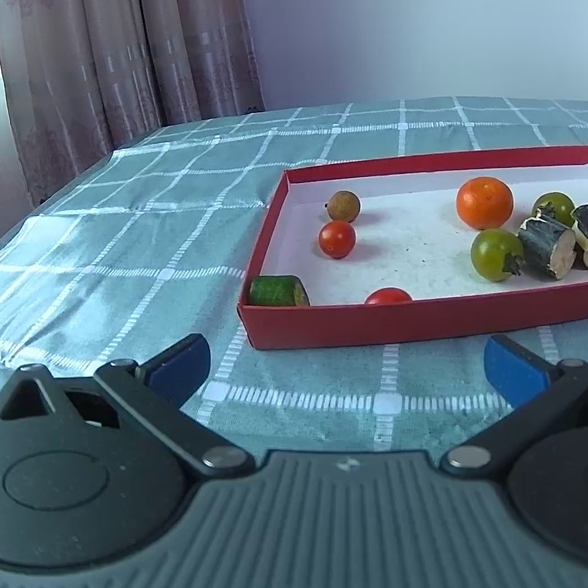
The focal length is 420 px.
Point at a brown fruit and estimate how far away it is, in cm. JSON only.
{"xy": [342, 207], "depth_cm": 32.8}
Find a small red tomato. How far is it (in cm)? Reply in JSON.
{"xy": [336, 237], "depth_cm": 29.0}
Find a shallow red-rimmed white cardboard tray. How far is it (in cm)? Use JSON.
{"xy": [413, 244], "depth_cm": 30.3}
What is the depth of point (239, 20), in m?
1.23
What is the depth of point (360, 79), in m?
1.24
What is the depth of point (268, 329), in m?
0.22
